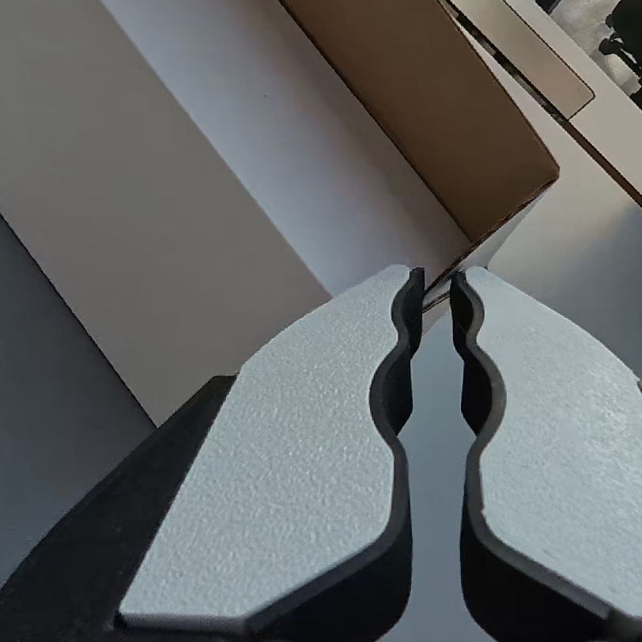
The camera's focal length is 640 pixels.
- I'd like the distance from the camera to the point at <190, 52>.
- Maybe 159 millimeters.
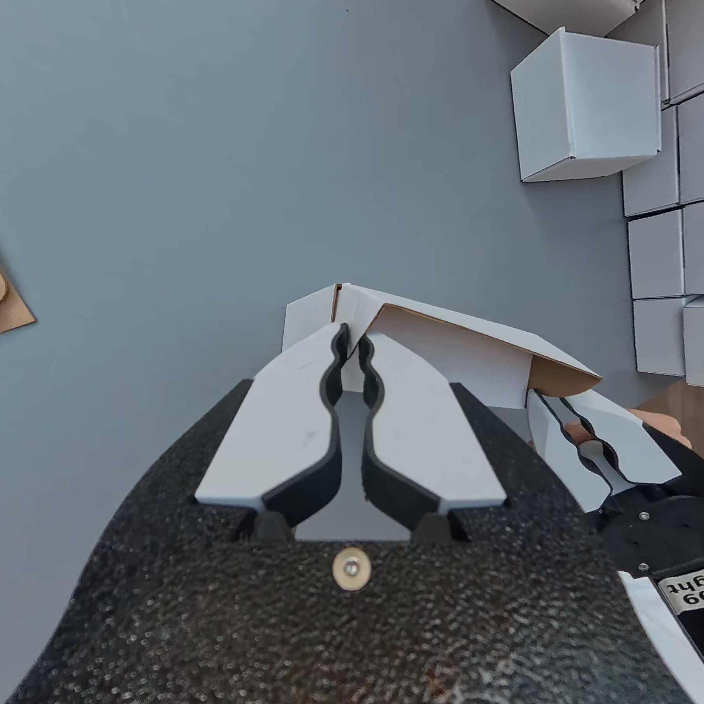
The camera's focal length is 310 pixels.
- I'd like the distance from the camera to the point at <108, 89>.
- Maybe 197 millimeters.
